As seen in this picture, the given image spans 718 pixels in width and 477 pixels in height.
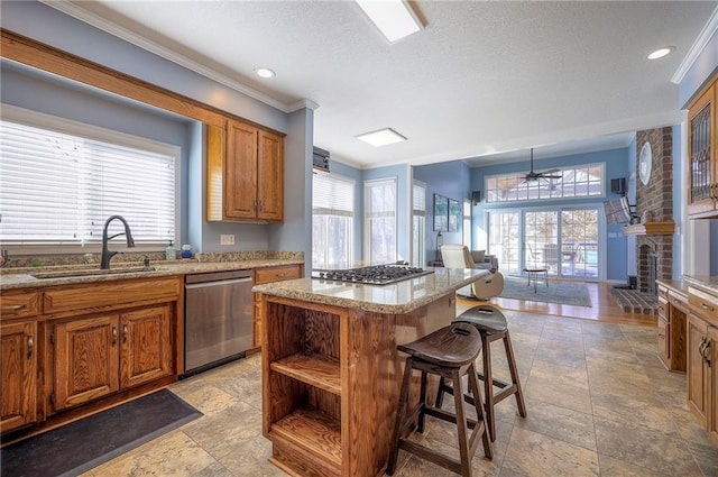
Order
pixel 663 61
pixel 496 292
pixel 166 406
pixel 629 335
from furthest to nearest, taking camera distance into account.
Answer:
pixel 496 292 → pixel 629 335 → pixel 663 61 → pixel 166 406

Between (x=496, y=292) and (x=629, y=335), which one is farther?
(x=496, y=292)

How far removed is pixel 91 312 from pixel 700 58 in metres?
4.77

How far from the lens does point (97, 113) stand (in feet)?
8.50

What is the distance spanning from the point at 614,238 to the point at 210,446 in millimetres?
9159

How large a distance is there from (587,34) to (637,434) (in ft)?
8.75

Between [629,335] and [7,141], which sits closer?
[7,141]

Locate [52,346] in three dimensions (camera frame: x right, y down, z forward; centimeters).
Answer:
(-184, 65, 182)

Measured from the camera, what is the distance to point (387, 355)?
1.53 m

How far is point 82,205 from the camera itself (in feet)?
8.38

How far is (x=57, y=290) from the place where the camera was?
1814 millimetres

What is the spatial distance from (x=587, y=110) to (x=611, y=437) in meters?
3.36

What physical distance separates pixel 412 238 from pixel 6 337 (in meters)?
5.02

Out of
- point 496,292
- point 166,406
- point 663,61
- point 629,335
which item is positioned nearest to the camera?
point 166,406

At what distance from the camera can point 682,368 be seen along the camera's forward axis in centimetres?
254

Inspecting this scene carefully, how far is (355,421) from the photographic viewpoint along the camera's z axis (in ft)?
4.32

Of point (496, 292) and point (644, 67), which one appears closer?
point (644, 67)

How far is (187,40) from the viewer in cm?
229

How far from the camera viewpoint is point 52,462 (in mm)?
1555

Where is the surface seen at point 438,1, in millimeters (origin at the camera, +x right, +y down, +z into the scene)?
(495, -1480, 1891)

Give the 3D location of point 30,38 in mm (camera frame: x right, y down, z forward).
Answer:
(-1987, -1209, 1831)

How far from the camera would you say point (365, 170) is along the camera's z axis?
619 cm

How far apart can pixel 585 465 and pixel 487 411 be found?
0.49 meters
